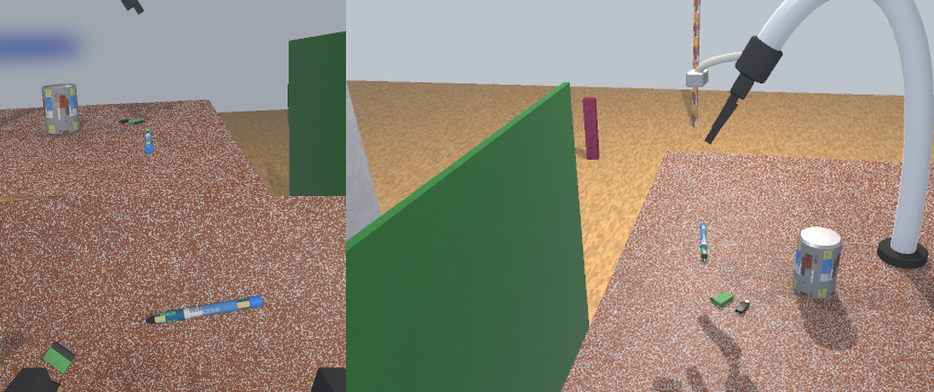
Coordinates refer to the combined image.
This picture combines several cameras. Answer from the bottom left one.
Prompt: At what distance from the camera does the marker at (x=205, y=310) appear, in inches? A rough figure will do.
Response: 13 inches

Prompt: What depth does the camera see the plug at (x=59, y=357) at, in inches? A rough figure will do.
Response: 14 inches

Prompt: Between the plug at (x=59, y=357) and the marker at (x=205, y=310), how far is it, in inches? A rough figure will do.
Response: 8 inches

